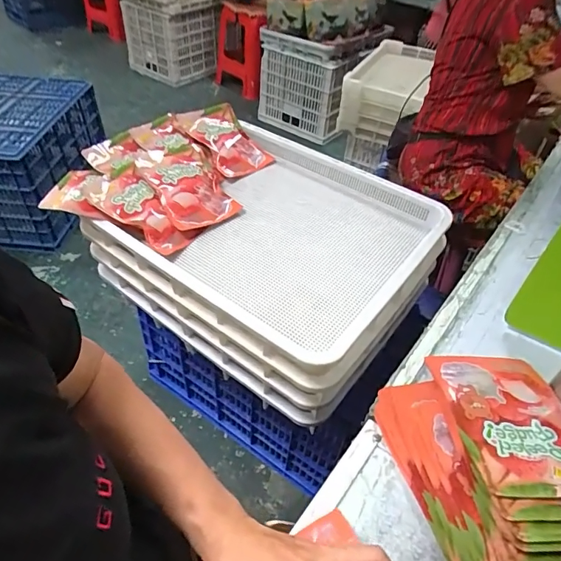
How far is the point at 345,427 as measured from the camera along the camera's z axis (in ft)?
3.05

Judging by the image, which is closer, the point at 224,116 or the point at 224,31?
the point at 224,116

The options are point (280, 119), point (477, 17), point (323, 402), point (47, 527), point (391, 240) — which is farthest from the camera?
point (280, 119)

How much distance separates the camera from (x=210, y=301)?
2.287 feet

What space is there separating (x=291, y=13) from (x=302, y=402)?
178.2cm

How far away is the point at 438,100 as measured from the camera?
3.468 ft

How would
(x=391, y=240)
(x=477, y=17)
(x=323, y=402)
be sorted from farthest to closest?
(x=477, y=17) > (x=391, y=240) > (x=323, y=402)

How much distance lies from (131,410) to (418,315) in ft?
2.59

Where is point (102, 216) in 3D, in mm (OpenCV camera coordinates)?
(-332, -119, 809)

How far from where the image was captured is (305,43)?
6.272 ft

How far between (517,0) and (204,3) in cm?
192.3

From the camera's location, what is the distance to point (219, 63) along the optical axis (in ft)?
8.59

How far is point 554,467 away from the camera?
1.597ft

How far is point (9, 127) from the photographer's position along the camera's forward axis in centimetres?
148.2

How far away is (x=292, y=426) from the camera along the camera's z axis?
3.228ft

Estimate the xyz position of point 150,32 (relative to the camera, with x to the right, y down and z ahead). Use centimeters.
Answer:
(-74.3, -141.2, 247.5)

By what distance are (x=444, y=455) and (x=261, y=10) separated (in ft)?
7.01

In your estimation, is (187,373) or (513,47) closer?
(513,47)

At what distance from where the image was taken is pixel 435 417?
0.56 metres

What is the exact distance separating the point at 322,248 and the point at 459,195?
0.43 meters

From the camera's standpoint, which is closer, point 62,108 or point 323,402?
point 323,402

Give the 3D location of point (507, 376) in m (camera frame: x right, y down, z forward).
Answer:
(0.314, 0.133, 0.601)

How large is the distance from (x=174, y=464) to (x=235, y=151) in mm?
788
